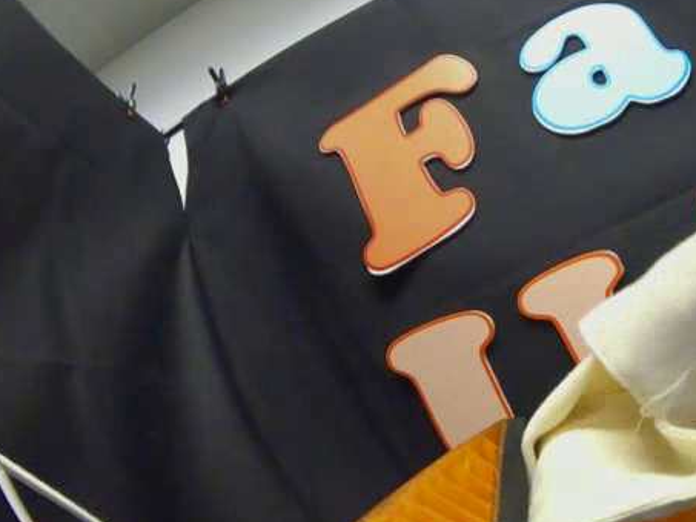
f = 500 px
Give the range difference of the surface at (129, 108) relative to the surface at (331, 495).
[A] 320mm [B] 213mm [C] 141mm [D] 94mm
A
Give the depth of the surface at (661, 148) relative to the camera.
[A] 165mm [B] 506mm [C] 94mm [D] 289mm
B
Work out how much farther the surface at (166, 160) lies from the camera than the surface at (314, 274) does.
[A] 228mm [B] 454mm
A
How far is the surface at (366, 123) from me, looking through this camera?
[A] 794mm [B] 3358mm [C] 1633mm
A
distance from camera to the surface at (410, 23)?
[A] 810mm [B] 386mm [C] 184mm
A
what's the real distance the surface at (314, 274) to the surface at (410, 23)
[A] 886mm [B] 326mm [C] 538mm [D] 198mm
C
